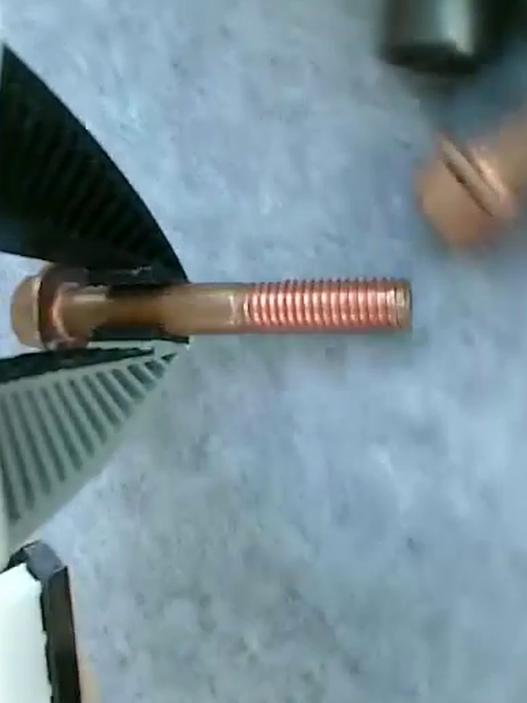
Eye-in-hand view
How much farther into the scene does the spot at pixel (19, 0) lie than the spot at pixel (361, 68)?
Close to 51 mm.
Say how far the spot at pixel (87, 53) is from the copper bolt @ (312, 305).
Roughly 85 mm.
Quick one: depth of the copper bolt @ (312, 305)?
The depth is 105 mm.
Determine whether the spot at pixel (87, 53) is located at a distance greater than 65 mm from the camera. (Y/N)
Y
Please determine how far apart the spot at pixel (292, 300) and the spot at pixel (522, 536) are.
approx 52 mm
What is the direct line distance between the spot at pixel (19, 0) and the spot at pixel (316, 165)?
99 mm or so.
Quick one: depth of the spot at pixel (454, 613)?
I'd estimate 108 mm.
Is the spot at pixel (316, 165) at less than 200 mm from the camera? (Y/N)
Y
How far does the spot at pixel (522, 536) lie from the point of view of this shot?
97 mm.
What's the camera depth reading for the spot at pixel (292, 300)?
It's roughly 106 mm from the lens.
